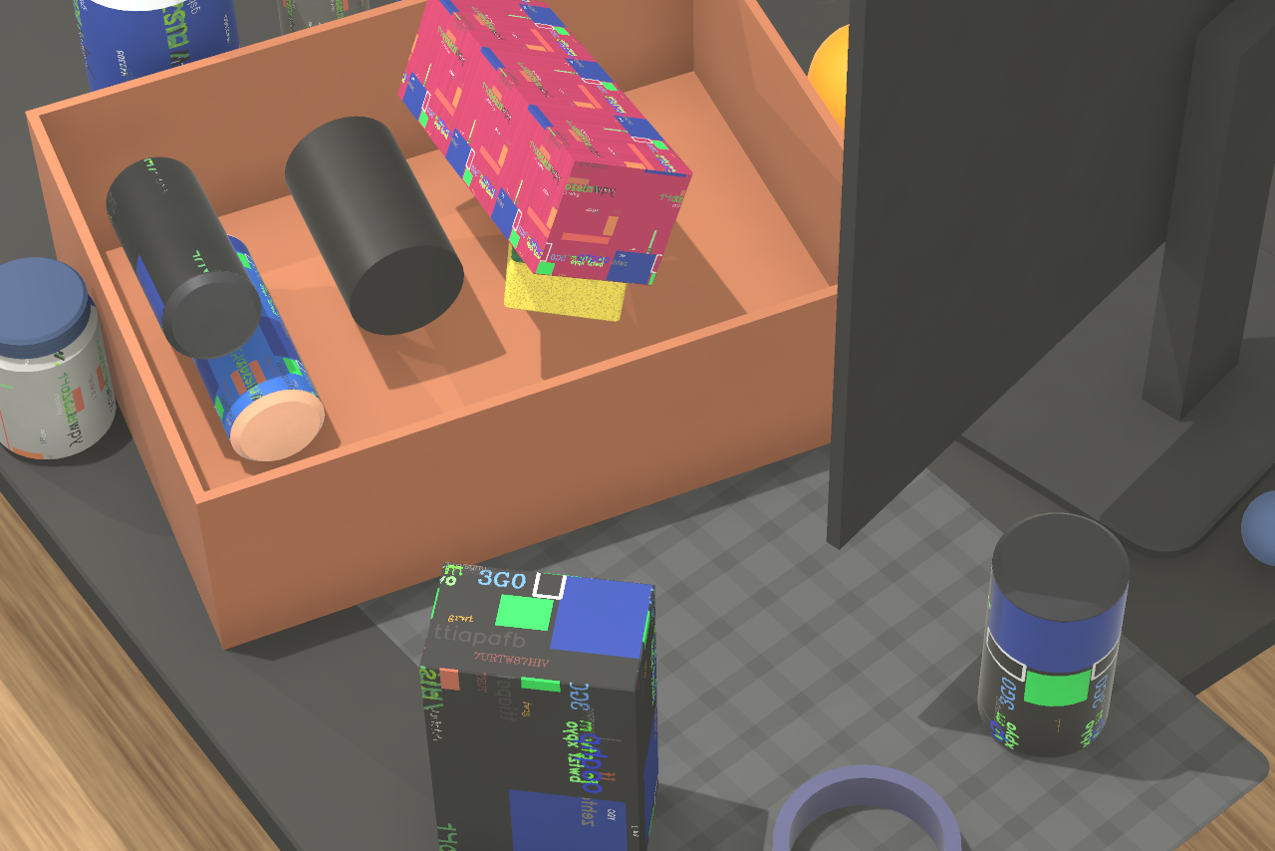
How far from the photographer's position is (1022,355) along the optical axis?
1648mm

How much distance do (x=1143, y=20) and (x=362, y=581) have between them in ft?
1.634

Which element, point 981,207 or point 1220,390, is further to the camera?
point 1220,390

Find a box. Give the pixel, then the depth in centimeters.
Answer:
(541, 710), 152.6 centimeters

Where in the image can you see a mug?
[374, 225]

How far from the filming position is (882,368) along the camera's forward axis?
1522mm

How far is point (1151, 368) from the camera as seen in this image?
5.871 ft

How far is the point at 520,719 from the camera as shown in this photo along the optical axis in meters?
1.534

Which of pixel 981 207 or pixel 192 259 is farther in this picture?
pixel 192 259

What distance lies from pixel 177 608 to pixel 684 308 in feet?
1.105

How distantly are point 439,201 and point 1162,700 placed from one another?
0.522m

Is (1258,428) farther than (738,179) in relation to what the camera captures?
No

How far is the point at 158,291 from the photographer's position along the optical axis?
173.1 centimetres

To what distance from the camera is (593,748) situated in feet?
5.064

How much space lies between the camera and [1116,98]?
157.3 cm

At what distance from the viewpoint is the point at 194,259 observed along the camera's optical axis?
1.729 meters

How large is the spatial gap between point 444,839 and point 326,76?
480mm

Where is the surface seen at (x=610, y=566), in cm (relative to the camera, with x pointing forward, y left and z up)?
(175.6, 1.4, -7.4)

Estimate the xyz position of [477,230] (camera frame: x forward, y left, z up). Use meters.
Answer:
(1.912, 0.092, 0.112)
